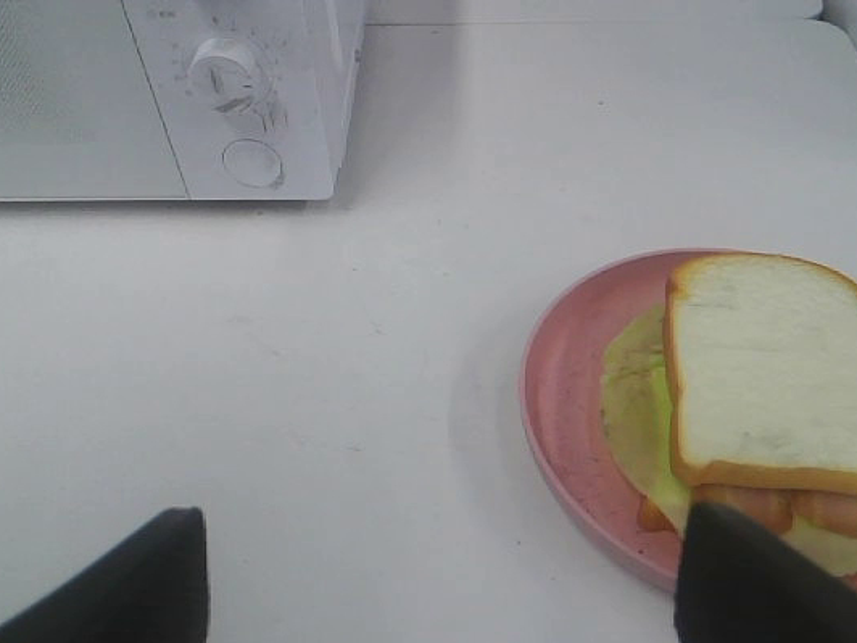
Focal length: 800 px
[INFO] the round door button at <252, 161> grip opening: 0.04 meters.
[INFO] depth at the round door button at <252, 161>: 0.49 meters.
[INFO] Euclidean distance the round door button at <252, 161> to the sandwich at <753, 394>: 0.32 meters.
[INFO] distant one of the pink plate at <569, 339>, the sandwich at <753, 394>: The pink plate.
[INFO] lens-to-microwave at <62, 97> distance: 0.46 meters.
